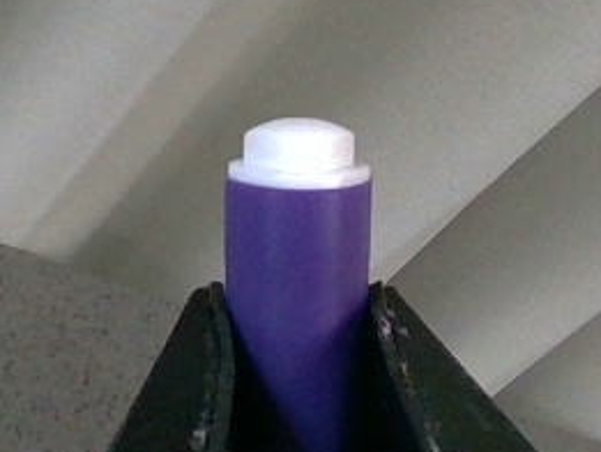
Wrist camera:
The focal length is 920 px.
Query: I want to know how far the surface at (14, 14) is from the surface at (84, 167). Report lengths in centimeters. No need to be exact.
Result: 7cm
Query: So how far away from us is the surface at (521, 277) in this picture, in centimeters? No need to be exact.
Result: Depth: 51cm.
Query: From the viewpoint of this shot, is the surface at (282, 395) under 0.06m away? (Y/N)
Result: N
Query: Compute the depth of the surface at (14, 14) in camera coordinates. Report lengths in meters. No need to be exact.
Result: 0.35m, roughly.
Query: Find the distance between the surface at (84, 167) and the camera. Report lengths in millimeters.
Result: 372mm, roughly.
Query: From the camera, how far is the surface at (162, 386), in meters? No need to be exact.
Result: Its depth is about 0.08m.
